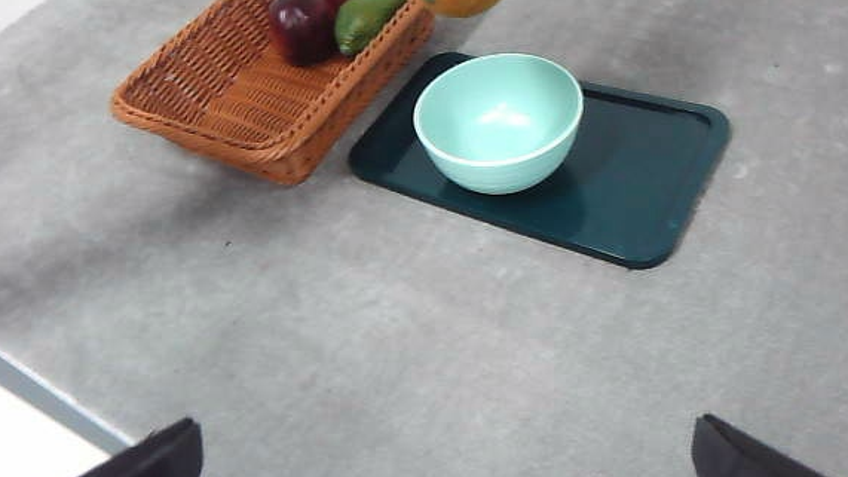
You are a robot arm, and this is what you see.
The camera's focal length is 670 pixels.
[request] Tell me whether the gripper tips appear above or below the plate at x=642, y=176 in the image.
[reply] below
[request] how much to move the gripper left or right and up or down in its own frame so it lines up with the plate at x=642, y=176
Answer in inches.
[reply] right: 5.6 in, down: 1.4 in
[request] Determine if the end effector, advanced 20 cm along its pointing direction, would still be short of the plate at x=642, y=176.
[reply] yes
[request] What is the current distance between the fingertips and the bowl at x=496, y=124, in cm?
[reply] 43.1 cm
